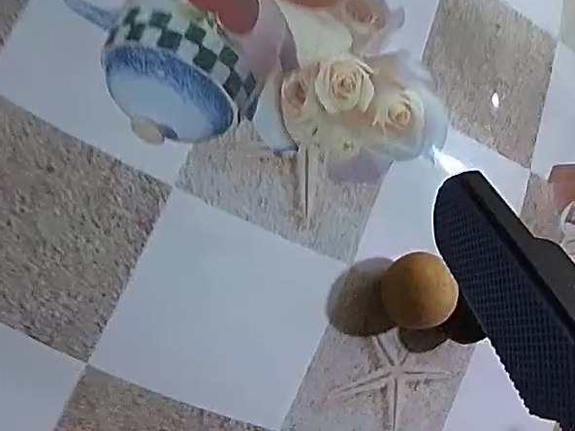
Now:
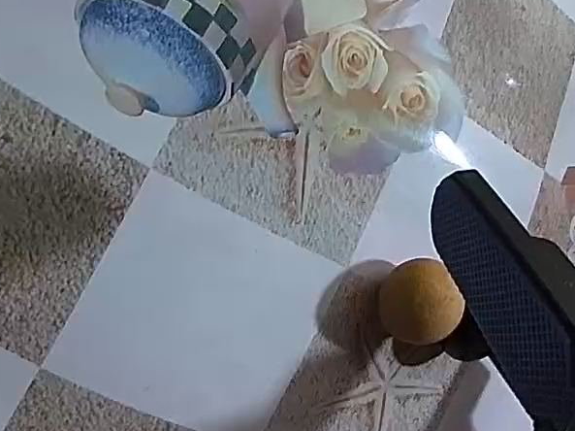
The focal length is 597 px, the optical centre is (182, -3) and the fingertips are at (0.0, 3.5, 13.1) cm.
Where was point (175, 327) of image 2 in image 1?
[202, 323]
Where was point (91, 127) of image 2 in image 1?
[121, 155]
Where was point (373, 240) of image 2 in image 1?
[373, 240]
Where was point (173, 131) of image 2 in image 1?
[190, 154]
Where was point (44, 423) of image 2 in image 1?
[92, 415]
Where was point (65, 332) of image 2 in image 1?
[106, 331]
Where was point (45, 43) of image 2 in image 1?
[77, 87]
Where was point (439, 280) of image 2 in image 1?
[433, 269]
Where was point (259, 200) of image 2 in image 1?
[268, 209]
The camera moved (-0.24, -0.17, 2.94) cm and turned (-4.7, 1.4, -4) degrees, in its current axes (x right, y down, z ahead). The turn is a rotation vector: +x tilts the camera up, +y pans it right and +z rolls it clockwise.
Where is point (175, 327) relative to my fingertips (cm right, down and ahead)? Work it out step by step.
Match in image 1: (202, 323)
Lens distortion: noticeable, but triangulation still works here
Without the rotation = (202, 323) rotated by (4.7, -1.4, 4) degrees = (167, 262)
Shift in y = 262 - 327 = -65 px
Pixels from centre = 262 - (-3) = 265 px
Depth = (focal length × move down - pixels from centre × move ahead) / shift = (597 × (-0.17) - 265 × 2.94) / (-65) = (-101.49 - 779.1) / (-65) = -880.59 / (-65) = 13.5 cm
Right of the camera ≈ -0.2 cm
Down from the camera ≈ 8.4 cm
Offset = (right, down, depth) - fingertips = (-0.2, 8.4, 13.5) - (0.0, 3.5, 13.1) = (-0.2, 4.9, 0.4) cm
Between the fingers? no
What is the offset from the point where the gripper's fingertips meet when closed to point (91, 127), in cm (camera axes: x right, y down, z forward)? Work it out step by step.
Match in image 1: (121, 155)
Lens distortion: small
Without the rotation = (121, 155) rotated by (4.7, -1.4, 4) degrees = (98, 99)
Shift in y = 99 - 127 = -28 px
Pixels from centre = 99 - (-3) = 102 px
Depth = (focal length × move down - pixels from centre × move ahead) / shift = (597 × (-0.17) - 102 × 2.94) / (-28) = (-101.49 - 299.88) / (-28) = -401.37 / (-28) = 14.3 cm
Right of the camera = (x - centre x) × depth / focal length = (91 - 182) × 14.3 / 597 = -2.2 cm
Down from the camera = (y - centre y) × depth / focal length = (127 - (-3)) × 14.3 / 597 = 3.1 cm
Offset = (right, down, depth) - fingertips = (-2.2, 3.1, 14.3) - (0.0, 3.5, 13.1) = (-2.2, -0.4, 1.2) cm
Between the fingers? maybe
